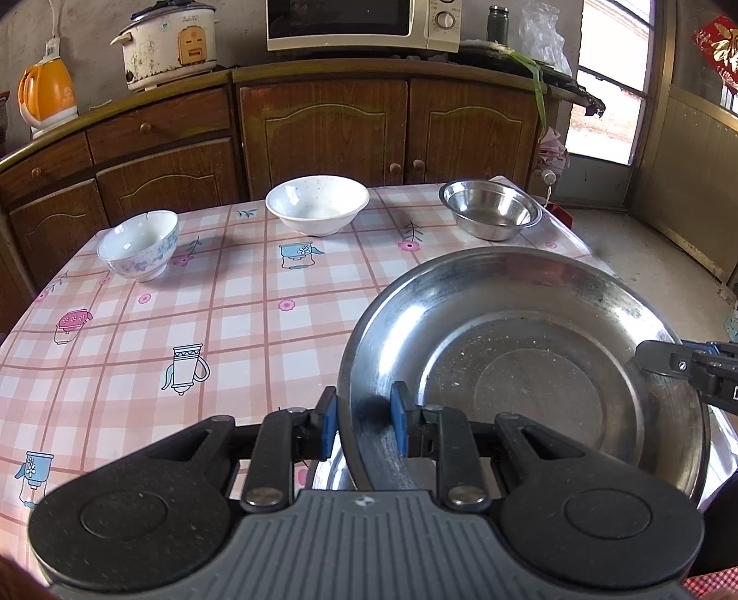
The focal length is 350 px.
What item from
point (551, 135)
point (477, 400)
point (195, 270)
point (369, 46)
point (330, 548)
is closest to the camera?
point (330, 548)

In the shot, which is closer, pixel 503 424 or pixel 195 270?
pixel 503 424

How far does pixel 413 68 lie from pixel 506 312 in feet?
2.206

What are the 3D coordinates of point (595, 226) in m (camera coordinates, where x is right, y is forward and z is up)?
(1.271, 1.563, 0.494)

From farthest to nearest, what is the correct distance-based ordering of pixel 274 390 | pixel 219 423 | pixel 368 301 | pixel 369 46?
pixel 369 46
pixel 368 301
pixel 274 390
pixel 219 423

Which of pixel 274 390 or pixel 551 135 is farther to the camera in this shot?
pixel 551 135

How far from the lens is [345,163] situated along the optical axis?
74.4 centimetres

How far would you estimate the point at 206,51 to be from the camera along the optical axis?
631 millimetres

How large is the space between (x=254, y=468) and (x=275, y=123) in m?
0.754

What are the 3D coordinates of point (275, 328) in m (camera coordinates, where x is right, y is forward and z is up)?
(-0.098, 0.361, -0.014)

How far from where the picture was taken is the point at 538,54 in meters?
0.788

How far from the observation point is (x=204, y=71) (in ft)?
2.222

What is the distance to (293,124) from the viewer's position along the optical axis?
65.9 cm

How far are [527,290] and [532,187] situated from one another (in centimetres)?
88.7

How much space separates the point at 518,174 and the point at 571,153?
113.0cm

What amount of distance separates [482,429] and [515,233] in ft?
1.514

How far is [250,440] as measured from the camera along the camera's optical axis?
0.093m

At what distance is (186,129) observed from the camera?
60.7cm

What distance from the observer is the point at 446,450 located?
7.8 centimetres

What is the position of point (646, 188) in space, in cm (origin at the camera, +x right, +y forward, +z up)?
(183.3, 157.5, 83.2)

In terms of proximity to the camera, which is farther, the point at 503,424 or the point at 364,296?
the point at 364,296

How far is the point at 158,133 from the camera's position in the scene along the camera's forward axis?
1.931 feet

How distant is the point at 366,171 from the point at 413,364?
0.688 meters
